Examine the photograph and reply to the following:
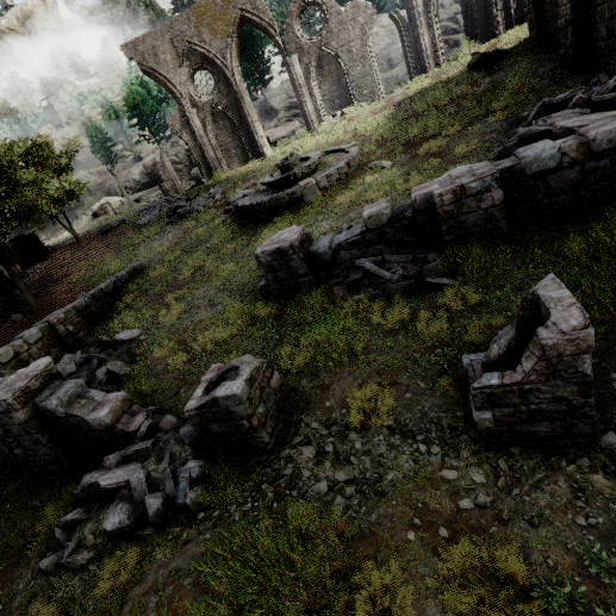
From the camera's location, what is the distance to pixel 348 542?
15.6 feet

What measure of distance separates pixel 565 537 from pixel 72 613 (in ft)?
21.5

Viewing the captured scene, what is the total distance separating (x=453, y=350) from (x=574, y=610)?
3.90 metres

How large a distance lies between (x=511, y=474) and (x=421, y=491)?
1.18 m

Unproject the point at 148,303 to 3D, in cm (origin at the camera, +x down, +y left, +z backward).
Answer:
(-17, 648, -1506)

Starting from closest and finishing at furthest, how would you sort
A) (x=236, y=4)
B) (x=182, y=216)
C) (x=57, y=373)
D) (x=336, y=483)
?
(x=336, y=483) < (x=57, y=373) < (x=182, y=216) < (x=236, y=4)

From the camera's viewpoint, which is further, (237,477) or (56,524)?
(56,524)

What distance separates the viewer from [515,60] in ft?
61.2

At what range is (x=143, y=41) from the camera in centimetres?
2583

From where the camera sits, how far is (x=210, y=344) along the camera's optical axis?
1020 centimetres

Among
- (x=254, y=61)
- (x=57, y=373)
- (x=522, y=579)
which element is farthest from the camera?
(x=254, y=61)

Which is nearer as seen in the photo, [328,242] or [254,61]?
[328,242]

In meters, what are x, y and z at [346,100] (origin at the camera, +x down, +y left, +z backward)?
(-13.87, -2.45, -26.78)

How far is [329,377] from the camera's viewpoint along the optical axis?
7.66 metres

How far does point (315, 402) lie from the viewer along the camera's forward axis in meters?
7.25

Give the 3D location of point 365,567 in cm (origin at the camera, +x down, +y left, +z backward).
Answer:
(304, -66, -432)

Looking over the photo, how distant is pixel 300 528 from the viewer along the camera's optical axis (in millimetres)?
4552

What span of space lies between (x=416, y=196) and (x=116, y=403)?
321 inches

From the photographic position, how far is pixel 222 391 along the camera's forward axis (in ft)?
20.0

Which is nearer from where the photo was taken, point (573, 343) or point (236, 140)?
point (573, 343)

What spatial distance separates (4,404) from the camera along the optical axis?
763 centimetres

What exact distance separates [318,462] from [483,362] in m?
3.01

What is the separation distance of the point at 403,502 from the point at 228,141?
28.9m
